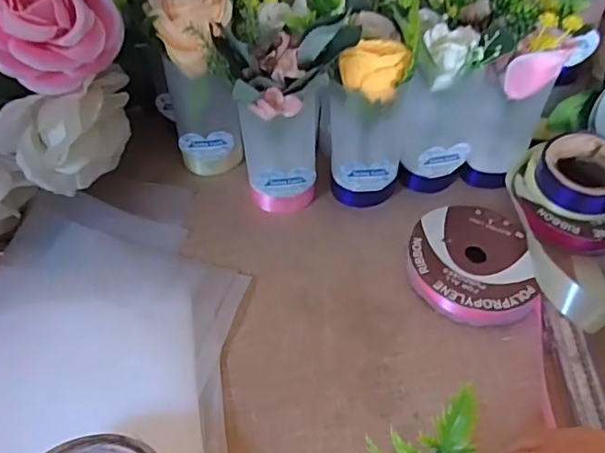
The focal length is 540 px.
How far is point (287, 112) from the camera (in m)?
0.37
